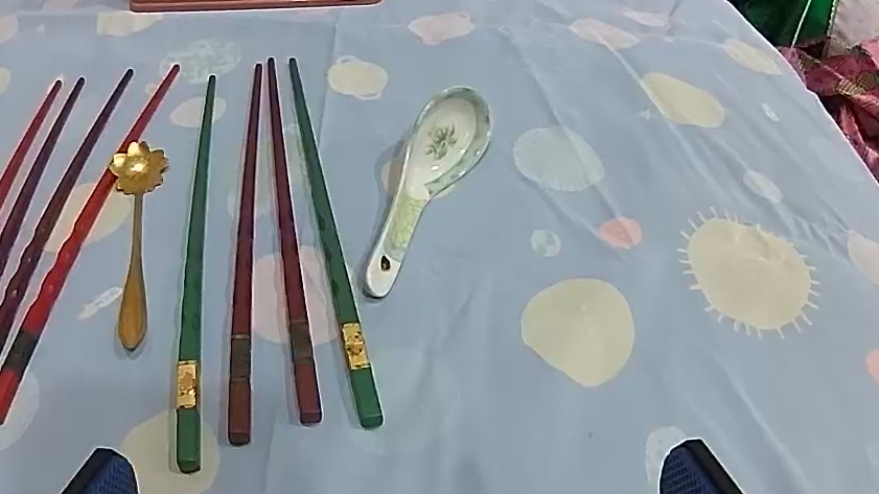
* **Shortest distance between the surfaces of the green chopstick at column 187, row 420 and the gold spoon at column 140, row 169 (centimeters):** 1.4 centimeters
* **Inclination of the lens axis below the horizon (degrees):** 45 deg
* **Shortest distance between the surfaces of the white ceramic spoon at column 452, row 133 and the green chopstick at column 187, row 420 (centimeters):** 6.3 centimeters
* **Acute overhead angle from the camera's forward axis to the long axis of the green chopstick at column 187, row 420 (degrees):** 16 deg
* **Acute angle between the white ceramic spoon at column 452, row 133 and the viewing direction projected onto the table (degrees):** 17 deg
